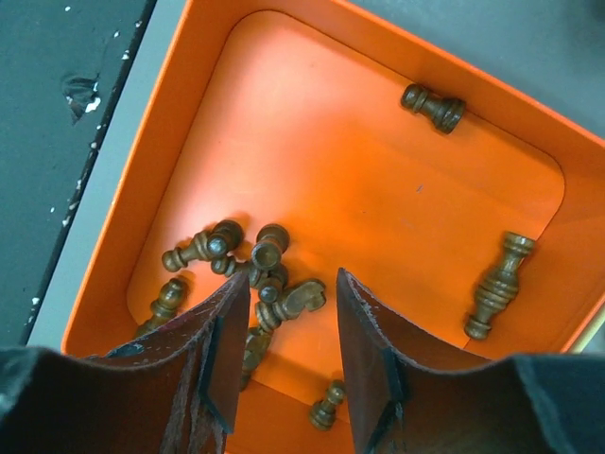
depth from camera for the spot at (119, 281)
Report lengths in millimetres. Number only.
185
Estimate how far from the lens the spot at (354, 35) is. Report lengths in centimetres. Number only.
14.7
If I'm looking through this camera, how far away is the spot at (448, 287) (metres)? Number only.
0.198
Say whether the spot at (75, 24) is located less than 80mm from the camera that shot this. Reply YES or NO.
NO
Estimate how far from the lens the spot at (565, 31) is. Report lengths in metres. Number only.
0.167
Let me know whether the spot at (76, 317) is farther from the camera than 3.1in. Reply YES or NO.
YES
